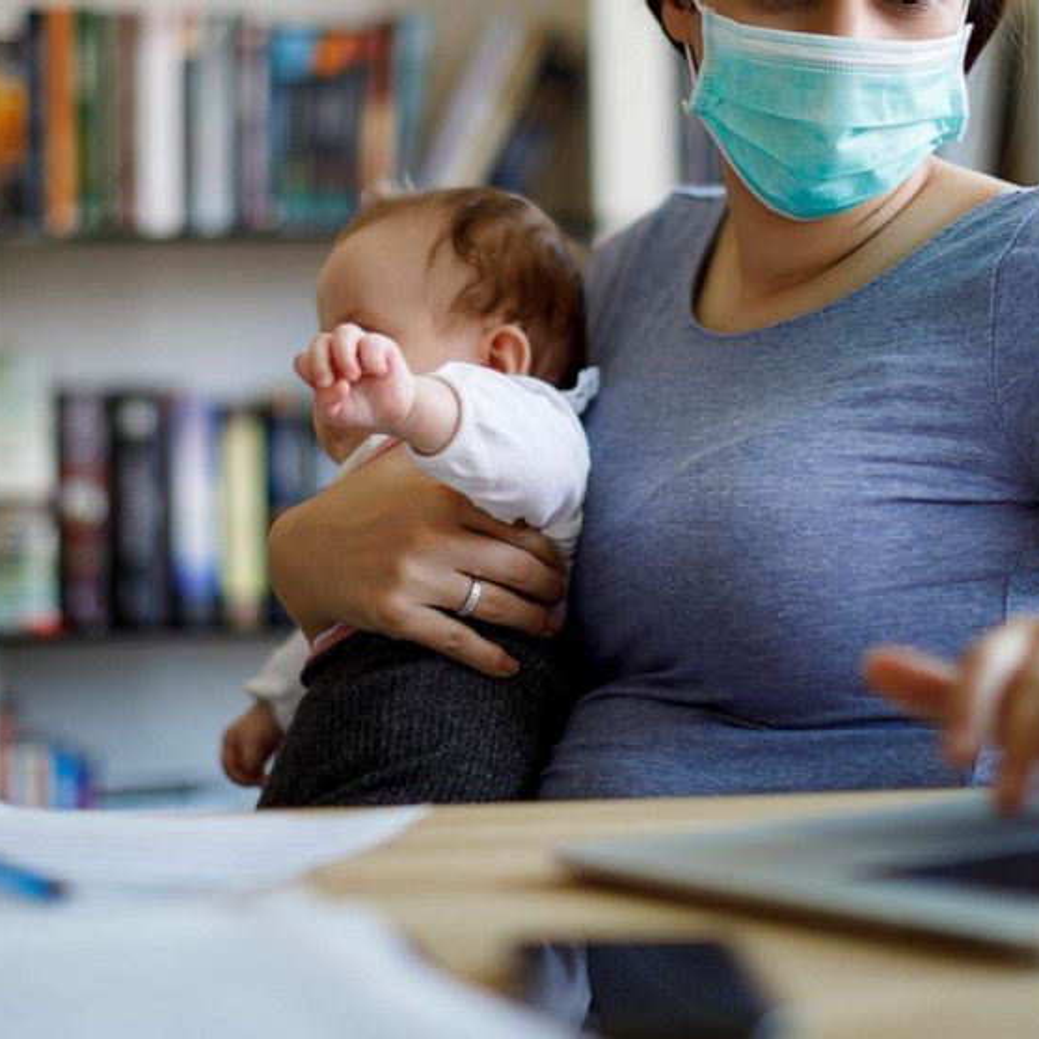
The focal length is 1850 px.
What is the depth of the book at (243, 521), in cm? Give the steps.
Edge pixels: (242, 410), (246, 630)
Physical size ≈ 32.8 cm
Apparent size = sqrt((246 - 242)^2 + (630 - 410)^2) = 220 px
Depth = focal length * physical size / apparent size = 1850 * 32.8 / 220 = 275.8 cm
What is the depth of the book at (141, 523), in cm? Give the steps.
Edge pixels: (140, 391), (143, 628)
Physical size ≈ 35.0 cm
Apparent size = sqrt((143 - 140)^2 + (628 - 391)^2) = 237 px
Depth = focal length * physical size / apparent size = 1850 * 35.0 / 237 = 273.2 cm
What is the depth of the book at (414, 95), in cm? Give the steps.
Edge pixels: (414, 14), (403, 175)
Physical size ≈ 24.1 cm
Apparent size = sqrt((414 - 403)^2 + (175 - 14)^2) = 161 px
Depth = focal length * physical size / apparent size = 1850 * 24.1 / 161 = 276.9 cm
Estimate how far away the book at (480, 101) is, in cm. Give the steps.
Edge pixels: (526, 19), (445, 188)
Physical size ≈ 28.2 cm
Apparent size = sqrt((526 - 445)^2 + (188 - 19)^2) = 187 px
Depth = focal length * physical size / apparent size = 1850 * 28.2 / 187 = 279.0 cm
